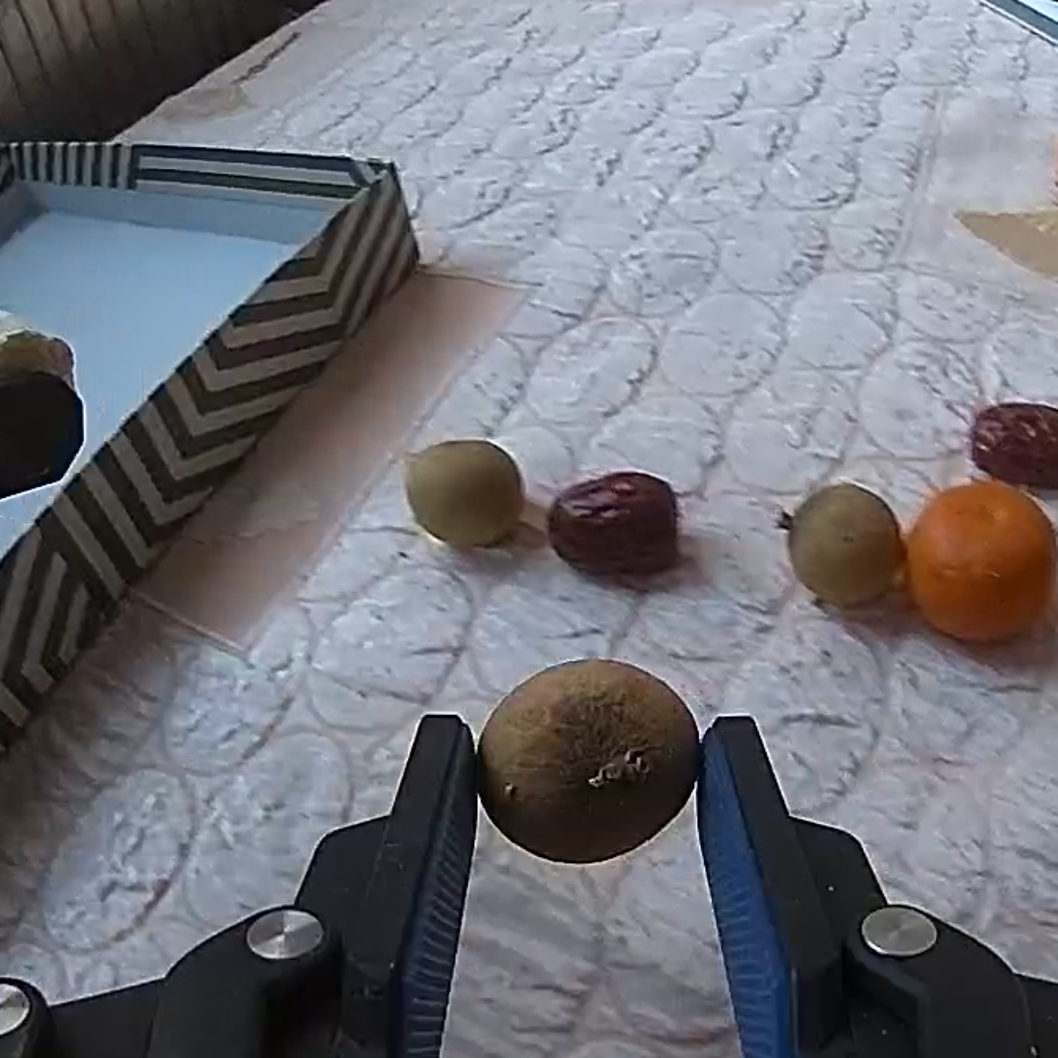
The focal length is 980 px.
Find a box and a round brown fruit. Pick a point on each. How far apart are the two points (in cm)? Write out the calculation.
Box: pixel (119, 487), depth ≈ 21.0 cm
Round brown fruit: pixel (589, 759), depth ≈ 11.2 cm
Difference in the image plane ≈ 11.2 cm
Depth difference = 21.0 - 11.2 = 9.8 cm
Distance = √(difference in the image plane² + depth difference²) = √(11.2² + 9.8²) = 14.9 cm
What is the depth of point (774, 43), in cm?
38.4
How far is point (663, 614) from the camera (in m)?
0.198
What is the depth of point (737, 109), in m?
0.345
